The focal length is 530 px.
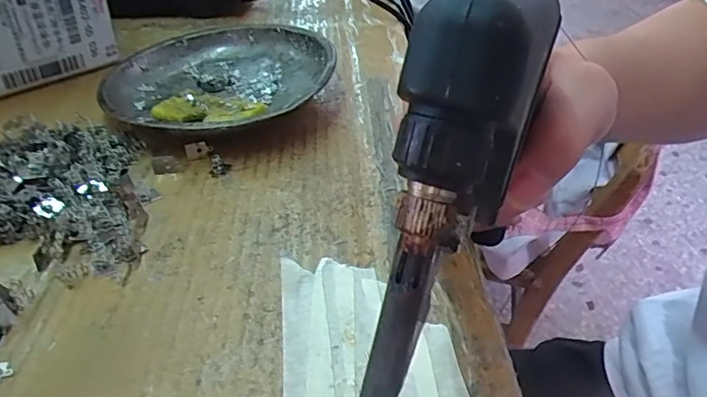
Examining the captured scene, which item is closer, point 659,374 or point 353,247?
point 353,247

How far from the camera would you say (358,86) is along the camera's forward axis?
0.362 metres

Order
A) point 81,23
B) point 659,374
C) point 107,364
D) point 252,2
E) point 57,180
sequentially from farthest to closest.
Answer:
point 252,2
point 81,23
point 659,374
point 57,180
point 107,364

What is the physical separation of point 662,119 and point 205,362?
30.4cm

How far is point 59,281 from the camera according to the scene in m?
0.221

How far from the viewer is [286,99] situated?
33.1cm

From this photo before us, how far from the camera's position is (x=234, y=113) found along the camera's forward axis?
0.309 meters

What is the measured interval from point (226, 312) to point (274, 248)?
3.9 cm

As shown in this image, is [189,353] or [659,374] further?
[659,374]

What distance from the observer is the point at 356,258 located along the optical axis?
0.768 ft

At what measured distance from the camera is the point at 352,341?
0.200 meters

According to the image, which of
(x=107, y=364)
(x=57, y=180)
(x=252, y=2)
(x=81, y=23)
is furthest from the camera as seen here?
(x=252, y=2)

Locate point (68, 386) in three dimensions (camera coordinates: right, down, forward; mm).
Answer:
(-99, 65, 184)

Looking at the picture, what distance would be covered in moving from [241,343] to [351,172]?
0.388 ft

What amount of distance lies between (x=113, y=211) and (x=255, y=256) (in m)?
0.077

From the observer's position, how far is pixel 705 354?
0.285 meters

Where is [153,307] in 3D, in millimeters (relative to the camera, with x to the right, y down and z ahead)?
(-80, 44, 212)

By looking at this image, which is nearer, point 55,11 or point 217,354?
point 217,354

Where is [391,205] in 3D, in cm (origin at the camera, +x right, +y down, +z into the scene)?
(1.9, 0.4, 26.1)

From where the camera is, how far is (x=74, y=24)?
0.353m

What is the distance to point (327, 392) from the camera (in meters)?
0.183

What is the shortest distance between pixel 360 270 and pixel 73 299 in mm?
117

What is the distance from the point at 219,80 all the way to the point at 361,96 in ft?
0.323
